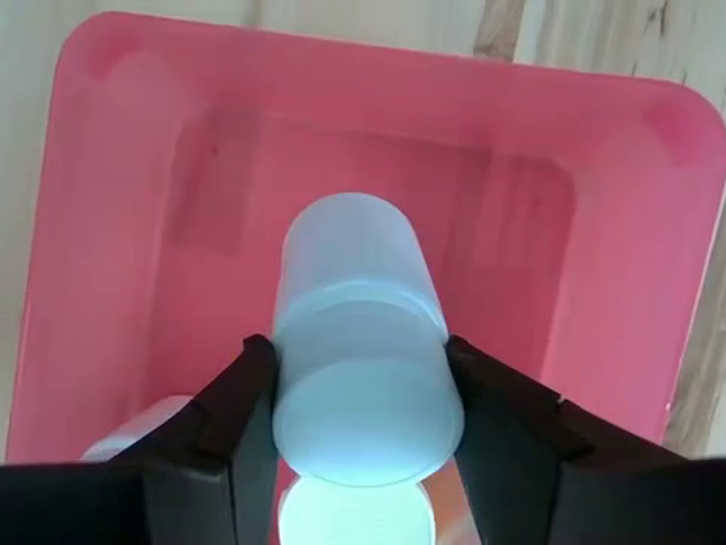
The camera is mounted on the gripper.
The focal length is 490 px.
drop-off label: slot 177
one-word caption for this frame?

Grasping

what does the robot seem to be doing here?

It seems to be picking up or placing a white container over a bin.

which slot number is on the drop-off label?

The drop-off label says slot 177.

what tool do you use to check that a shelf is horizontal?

a spirit level

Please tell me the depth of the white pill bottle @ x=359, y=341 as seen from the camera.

Around 8.7 cm

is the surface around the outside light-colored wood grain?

Yes, the surface has a light wood-grain look.

